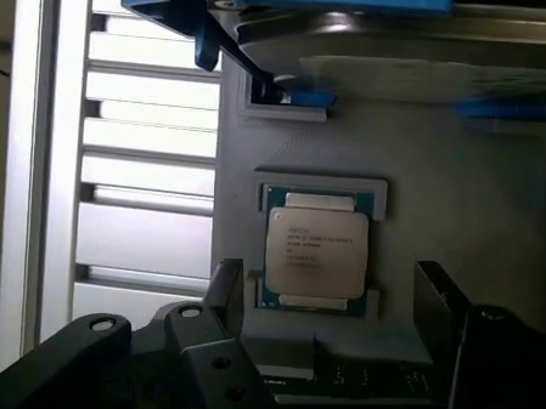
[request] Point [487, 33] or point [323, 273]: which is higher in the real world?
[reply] Point [487, 33]
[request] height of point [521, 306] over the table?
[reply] 0 millimeters
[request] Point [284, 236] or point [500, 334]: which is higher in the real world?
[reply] Point [500, 334]
